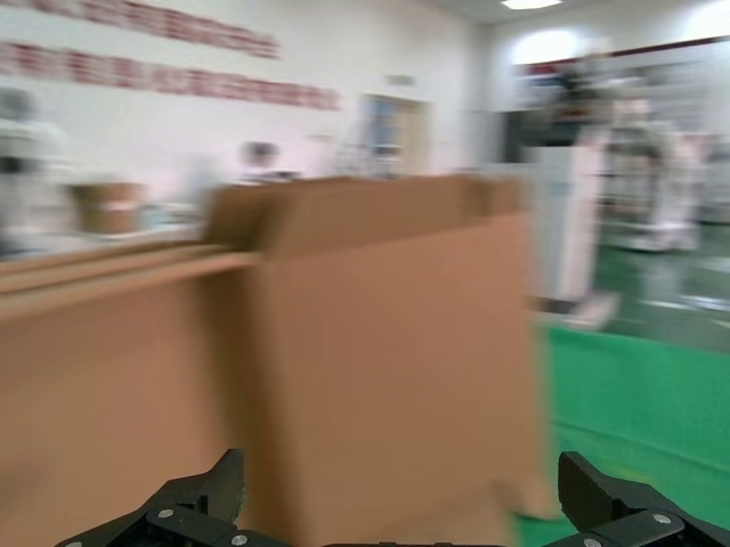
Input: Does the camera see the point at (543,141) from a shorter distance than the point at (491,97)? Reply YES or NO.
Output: YES
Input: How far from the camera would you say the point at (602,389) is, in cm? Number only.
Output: 60.0
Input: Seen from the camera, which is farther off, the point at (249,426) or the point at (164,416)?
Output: point at (249,426)
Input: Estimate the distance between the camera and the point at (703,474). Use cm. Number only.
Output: 43.6
